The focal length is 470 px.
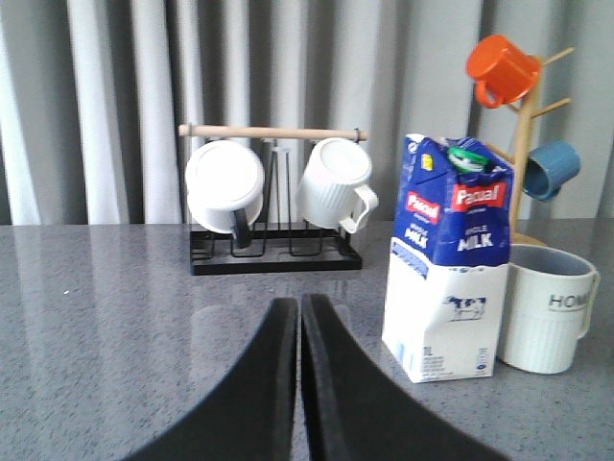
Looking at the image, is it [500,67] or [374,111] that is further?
[374,111]

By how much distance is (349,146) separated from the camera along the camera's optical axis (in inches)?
22.96

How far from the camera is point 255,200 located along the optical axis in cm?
54.3

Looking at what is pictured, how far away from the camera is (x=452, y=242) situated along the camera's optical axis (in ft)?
1.182

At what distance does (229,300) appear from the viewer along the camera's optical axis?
1.704 ft

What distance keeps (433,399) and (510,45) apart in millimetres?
458

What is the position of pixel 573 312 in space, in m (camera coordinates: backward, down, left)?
(-0.399, 0.087, -0.224)

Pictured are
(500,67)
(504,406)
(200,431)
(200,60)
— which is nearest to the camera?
(200,431)

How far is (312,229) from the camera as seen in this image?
0.725 meters

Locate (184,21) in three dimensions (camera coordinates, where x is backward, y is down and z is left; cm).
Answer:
(-65.7, -26.0, 17.0)

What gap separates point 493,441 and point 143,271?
422mm

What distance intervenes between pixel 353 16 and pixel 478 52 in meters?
0.197

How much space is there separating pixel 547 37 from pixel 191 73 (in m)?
0.610

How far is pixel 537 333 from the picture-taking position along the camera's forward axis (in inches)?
16.13

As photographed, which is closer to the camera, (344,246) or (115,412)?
(115,412)

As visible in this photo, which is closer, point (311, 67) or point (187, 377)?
point (187, 377)

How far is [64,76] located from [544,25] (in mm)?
764

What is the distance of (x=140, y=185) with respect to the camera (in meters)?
0.757

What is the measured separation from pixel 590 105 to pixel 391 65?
0.391 m

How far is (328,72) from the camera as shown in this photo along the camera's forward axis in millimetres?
767

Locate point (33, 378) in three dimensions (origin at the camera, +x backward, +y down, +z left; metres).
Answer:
(-0.374, 0.134, 0.217)

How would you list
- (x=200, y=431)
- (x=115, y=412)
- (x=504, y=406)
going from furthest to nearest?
(x=504, y=406), (x=115, y=412), (x=200, y=431)

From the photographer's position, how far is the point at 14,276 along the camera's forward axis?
0.551 meters
